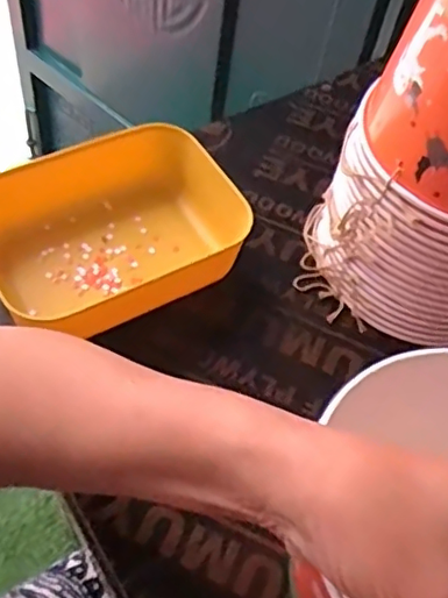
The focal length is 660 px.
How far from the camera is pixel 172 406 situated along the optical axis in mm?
273

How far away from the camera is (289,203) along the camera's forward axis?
57.9 cm

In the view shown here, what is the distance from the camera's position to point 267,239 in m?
0.549

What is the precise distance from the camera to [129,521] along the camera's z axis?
40.7cm

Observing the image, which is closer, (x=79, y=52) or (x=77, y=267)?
(x=77, y=267)

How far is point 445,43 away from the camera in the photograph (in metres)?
0.355

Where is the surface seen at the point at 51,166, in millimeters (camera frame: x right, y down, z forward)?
(-136, -105, 511)

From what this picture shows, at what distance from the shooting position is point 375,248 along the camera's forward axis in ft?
1.463

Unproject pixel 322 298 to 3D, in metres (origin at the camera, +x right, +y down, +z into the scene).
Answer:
(0.077, -0.001, 0.517)

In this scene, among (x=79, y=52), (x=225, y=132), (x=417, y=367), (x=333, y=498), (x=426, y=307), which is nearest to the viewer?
(x=333, y=498)

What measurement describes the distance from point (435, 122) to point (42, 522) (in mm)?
1037

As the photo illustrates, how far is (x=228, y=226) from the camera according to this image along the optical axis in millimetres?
505

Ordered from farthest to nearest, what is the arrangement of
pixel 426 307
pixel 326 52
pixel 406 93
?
pixel 326 52 > pixel 426 307 > pixel 406 93

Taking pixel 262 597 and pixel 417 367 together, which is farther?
pixel 262 597

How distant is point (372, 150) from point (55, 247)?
0.254m

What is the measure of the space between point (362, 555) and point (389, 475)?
0.028m

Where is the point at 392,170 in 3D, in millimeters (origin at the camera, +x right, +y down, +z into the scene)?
(104, -80, 410)

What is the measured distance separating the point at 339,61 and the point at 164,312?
435mm

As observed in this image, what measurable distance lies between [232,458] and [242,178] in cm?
37.9

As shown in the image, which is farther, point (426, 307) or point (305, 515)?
point (426, 307)

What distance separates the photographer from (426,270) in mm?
453

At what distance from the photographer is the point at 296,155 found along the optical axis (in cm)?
60.8

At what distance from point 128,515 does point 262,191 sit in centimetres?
30.3
